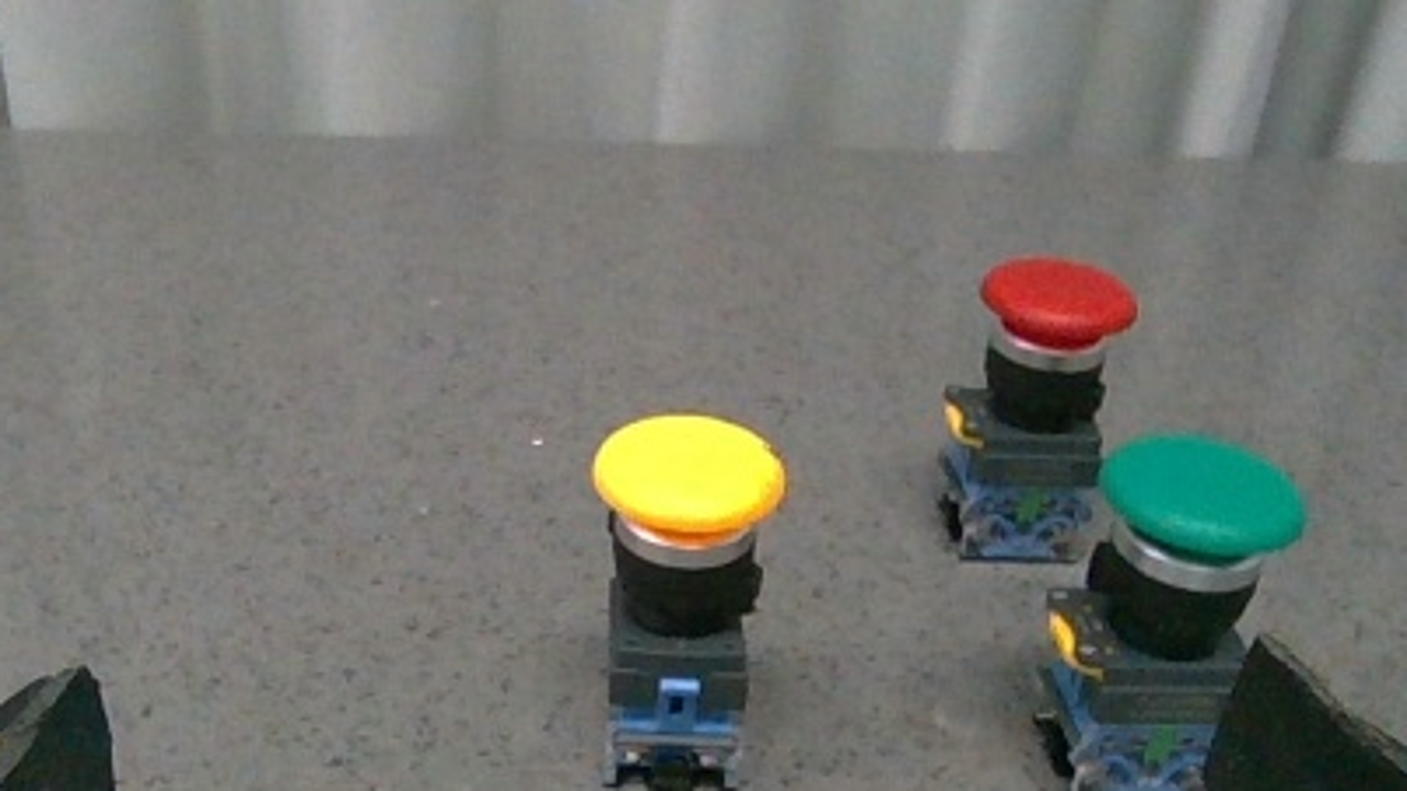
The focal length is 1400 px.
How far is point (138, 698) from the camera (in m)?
0.33
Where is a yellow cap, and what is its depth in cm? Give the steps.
Pixel: (691, 477)
Endpoints: (593, 476), (782, 476)
Size in pixels = 782 - 593 = 189 px
Physical size: about 3.8 cm
Distance from the camera = focal length * physical size / size in pixels = 1400 * 3.8 / 189 = 28.1 cm
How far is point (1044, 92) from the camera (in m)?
0.67
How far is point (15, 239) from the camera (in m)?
0.57
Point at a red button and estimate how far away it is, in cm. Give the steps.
Pixel: (1055, 302)
Endpoints: (988, 306), (1135, 306)
Size in pixels = 1135 - 988 = 147 px
Physical size: about 3.6 cm
Distance from the camera = focal length * physical size / size in pixels = 1400 * 3.6 / 147 = 34.3 cm
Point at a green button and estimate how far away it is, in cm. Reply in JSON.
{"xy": [1202, 495], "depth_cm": 27.5}
